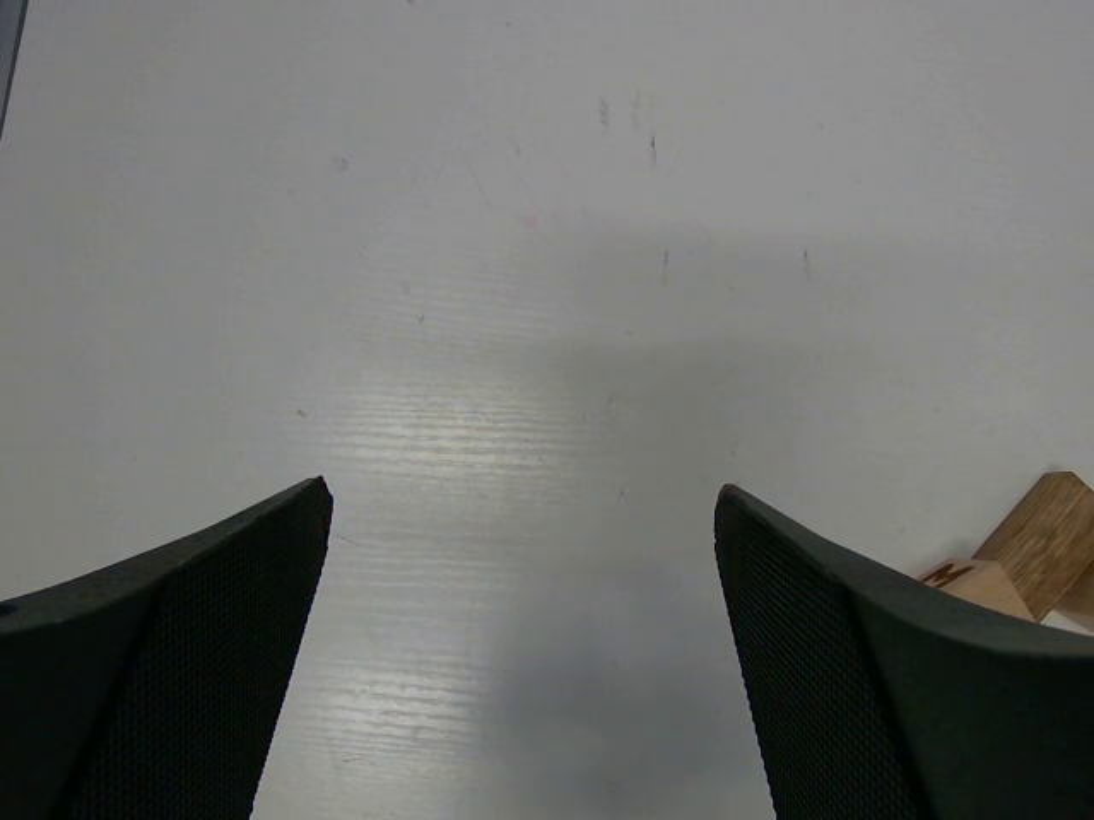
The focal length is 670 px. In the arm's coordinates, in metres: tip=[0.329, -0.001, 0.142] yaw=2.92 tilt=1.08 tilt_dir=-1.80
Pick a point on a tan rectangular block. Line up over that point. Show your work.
Tan rectangular block: at (1043, 542)
Spot straight below the gripper: (527, 518)
Offset right in the image ~ 0.209 m
Offset up in the image ~ -0.008 m
Image right, in the arm's axes = (cos(yaw), sin(yaw)) = (cos(2.92), sin(2.92)) = (-0.976, 0.220)
Image up, in the arm's axes = (-sin(yaw), cos(yaw)) = (-0.220, -0.976)
Move = offset right * image right + offset up * image up = 0.209 * (-0.976, 0.220) + (-0.008) * (-0.220, -0.976) = (-0.202, 0.054) m
Target = tip + move = (0.329, -0.001) + (-0.202, 0.054) = (0.127, 0.053) m
Distance to move = sqrt((-0.202)**2 + 0.054**2) = 0.209 m
Lined up already (within 0.02 m)? 0.209 >= 0.02, so no
